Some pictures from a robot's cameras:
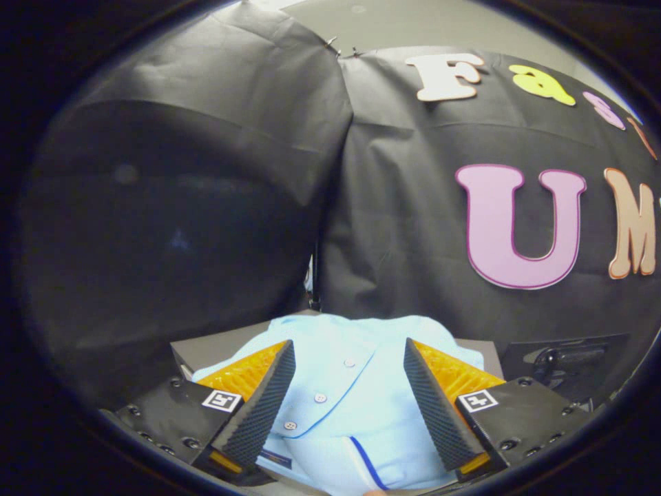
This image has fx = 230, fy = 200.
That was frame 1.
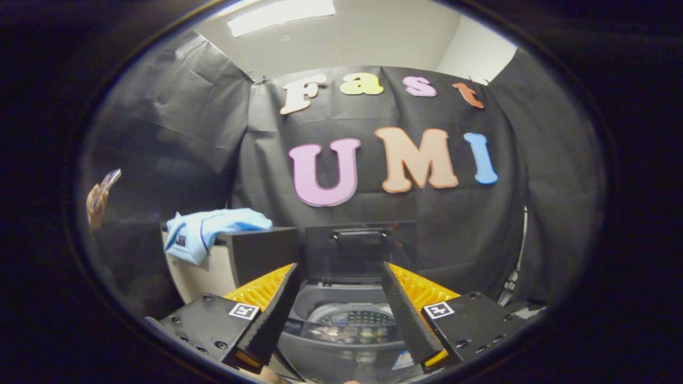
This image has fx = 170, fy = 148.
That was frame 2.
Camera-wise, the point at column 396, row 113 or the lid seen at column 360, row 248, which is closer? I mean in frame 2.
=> lid seen at column 360, row 248
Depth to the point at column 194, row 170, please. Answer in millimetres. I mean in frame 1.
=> 256
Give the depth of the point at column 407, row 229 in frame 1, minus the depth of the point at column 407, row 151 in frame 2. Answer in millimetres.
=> -156
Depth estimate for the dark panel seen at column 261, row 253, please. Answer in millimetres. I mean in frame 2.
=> 308
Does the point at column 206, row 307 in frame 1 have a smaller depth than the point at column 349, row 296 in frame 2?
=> yes
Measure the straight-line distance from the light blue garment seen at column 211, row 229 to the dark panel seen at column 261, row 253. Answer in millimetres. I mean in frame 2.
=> 123
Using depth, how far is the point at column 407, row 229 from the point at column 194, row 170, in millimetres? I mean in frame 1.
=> 422
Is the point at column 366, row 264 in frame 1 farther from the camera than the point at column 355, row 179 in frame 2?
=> no
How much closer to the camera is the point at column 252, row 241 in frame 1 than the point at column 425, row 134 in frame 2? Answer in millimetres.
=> 285
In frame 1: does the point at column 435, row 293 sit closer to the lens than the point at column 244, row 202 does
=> no
